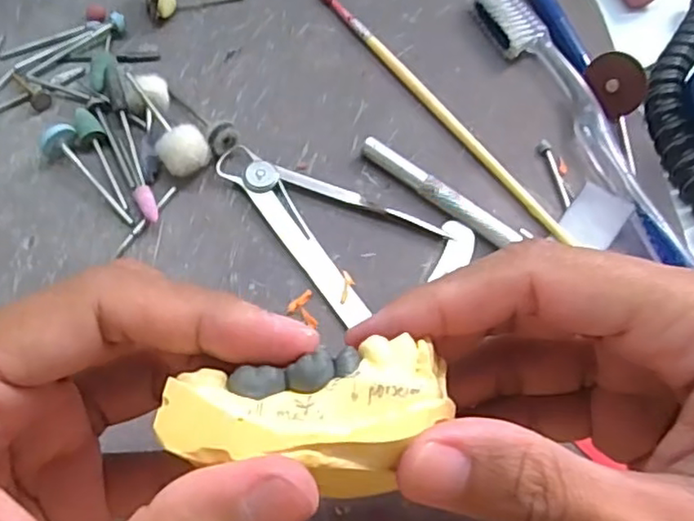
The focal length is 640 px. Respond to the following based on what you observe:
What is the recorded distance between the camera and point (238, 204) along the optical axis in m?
0.241

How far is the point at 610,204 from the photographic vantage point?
0.805ft

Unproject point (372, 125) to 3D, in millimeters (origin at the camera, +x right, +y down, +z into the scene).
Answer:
(10, -55, 264)

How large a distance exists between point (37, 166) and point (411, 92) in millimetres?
152

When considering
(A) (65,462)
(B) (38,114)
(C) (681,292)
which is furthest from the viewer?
(B) (38,114)

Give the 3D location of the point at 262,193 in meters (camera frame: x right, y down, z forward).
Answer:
(-0.032, -0.025, 0.241)

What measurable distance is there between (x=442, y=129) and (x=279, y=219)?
79mm

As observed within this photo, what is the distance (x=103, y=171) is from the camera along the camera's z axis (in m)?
0.240

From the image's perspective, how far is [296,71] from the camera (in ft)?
0.902

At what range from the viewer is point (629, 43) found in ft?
0.961

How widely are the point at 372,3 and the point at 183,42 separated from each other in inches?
3.45

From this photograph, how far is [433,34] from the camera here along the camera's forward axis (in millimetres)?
289

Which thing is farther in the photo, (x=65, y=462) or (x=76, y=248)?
(x=76, y=248)

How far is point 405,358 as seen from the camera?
0.457ft

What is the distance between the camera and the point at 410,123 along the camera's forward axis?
265 mm

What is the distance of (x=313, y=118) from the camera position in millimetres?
264

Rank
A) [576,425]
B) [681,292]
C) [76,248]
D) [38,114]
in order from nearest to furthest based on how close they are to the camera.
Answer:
[681,292]
[576,425]
[76,248]
[38,114]

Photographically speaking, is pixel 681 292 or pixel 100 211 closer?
pixel 681 292

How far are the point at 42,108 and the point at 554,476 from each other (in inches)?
9.00

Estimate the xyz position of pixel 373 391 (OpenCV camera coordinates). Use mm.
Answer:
(5, 27, 131)

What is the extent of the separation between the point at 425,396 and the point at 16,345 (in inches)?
3.29

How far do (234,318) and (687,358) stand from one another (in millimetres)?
91

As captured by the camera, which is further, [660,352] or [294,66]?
[294,66]
